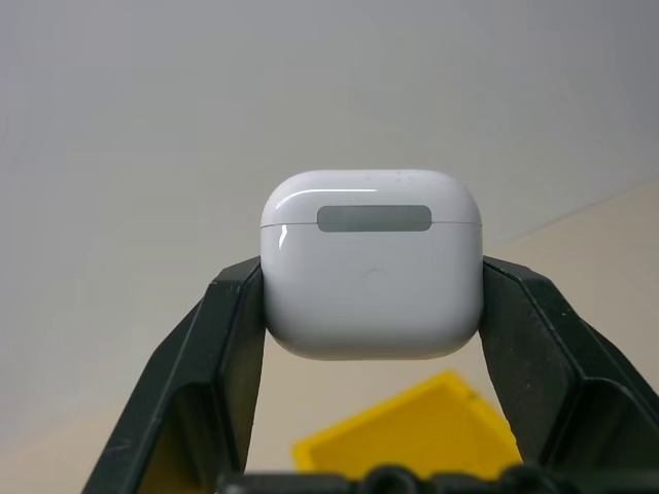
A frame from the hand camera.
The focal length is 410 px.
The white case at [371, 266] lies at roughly 0.087 metres from the camera.
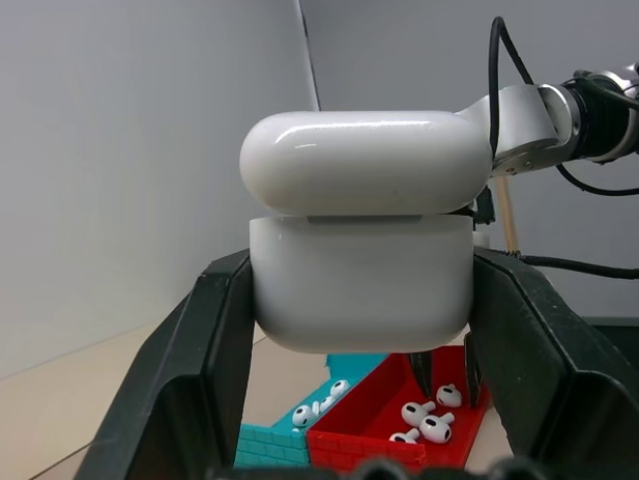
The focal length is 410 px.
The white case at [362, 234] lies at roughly 0.086 metres from the camera.
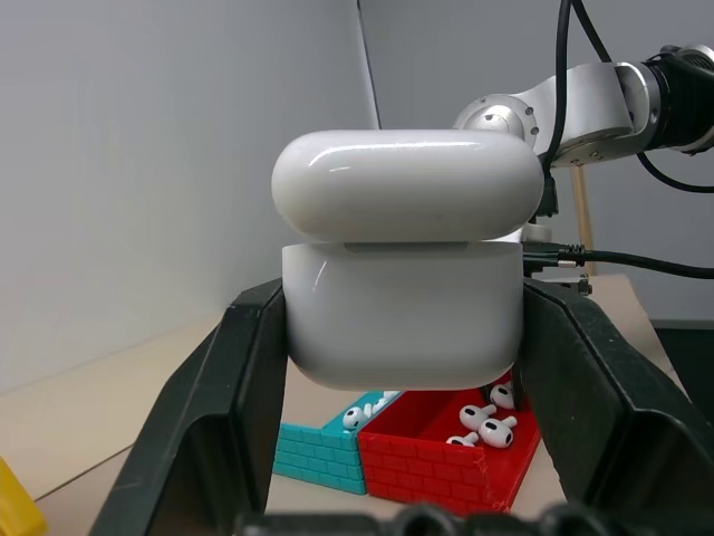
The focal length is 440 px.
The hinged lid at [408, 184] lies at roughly 0.074 metres from the camera.
